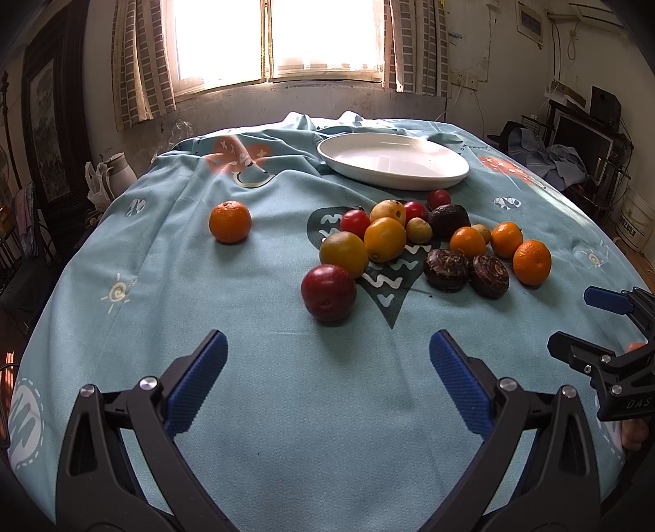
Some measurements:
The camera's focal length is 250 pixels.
[INFO] estimated 3D distance, the empty white plate seen at (393, 160) to the blue tablecloth seen at (246, 311): 372 mm
[INFO] foreground pick, pixel (389, 277) vs the dark red plum seen at (328, 292): The dark red plum seen at (328, 292)
[INFO] farther object (the white jug seen at (119, 173) | the blue tablecloth seen at (246, 311)): The white jug
[INFO] the empty white plate seen at (393, 160) camera distance: 422 mm
[INFO] pixel (194, 199) distance to camera: 307 mm
[INFO] pixel (197, 301) camera range: 188 mm
[INFO] depth to pixel (187, 225): 258 mm
